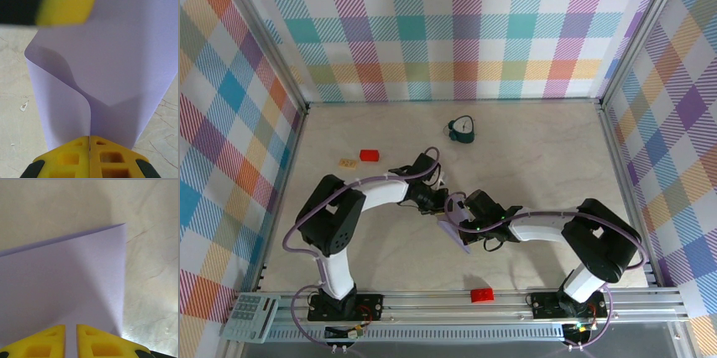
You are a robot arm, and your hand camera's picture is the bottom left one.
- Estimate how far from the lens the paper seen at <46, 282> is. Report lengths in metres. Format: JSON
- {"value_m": 0.090}
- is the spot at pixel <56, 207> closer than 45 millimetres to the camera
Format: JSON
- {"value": false}
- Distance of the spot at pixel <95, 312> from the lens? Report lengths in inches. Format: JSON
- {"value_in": 4.8}
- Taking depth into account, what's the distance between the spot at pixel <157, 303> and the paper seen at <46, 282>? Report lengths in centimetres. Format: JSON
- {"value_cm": 13.5}
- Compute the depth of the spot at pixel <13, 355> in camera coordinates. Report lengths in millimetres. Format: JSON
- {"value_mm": 58}
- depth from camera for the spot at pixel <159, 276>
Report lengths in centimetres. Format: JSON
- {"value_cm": 17.0}
